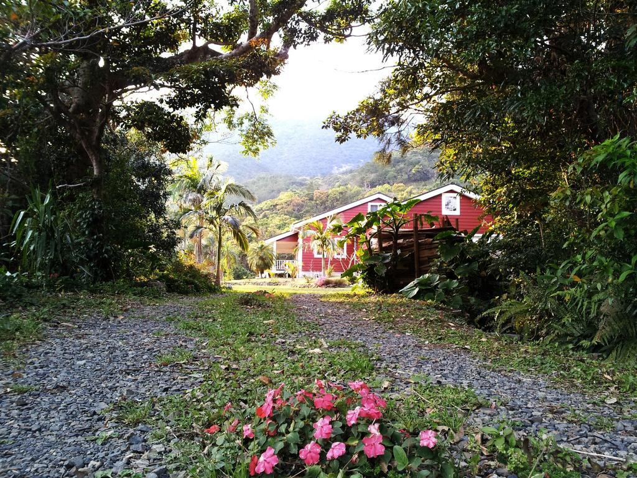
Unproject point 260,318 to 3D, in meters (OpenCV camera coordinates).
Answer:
(-0.68, 0.94, 4.98)

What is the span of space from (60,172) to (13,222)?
3098mm

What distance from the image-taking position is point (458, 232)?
25.7 feet

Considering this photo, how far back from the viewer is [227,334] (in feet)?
12.9

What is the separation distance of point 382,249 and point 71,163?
6797 millimetres

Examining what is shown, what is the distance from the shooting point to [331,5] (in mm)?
9461

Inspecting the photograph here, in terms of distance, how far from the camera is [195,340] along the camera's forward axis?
379 centimetres

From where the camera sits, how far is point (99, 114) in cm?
848

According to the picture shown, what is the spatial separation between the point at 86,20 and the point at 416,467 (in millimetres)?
6974

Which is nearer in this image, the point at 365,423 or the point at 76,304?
the point at 365,423

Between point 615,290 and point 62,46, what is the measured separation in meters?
7.60

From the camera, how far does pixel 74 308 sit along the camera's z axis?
5.15 metres

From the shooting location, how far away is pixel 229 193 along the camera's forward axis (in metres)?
19.5

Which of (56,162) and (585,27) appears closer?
(585,27)

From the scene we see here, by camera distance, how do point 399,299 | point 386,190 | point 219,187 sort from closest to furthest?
1. point 399,299
2. point 219,187
3. point 386,190

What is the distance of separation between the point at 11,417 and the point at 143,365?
0.95m

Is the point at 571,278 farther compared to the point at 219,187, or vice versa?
the point at 219,187

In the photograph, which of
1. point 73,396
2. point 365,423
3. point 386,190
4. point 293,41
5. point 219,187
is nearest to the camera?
point 365,423

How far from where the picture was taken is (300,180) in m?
64.9

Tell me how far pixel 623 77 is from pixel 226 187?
16.6m

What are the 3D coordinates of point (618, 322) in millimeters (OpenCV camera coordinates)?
(2696, 748, 3799)

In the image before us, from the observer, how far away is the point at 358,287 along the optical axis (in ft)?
33.3

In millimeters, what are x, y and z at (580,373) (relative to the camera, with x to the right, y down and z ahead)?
(2024, 1035, 3258)
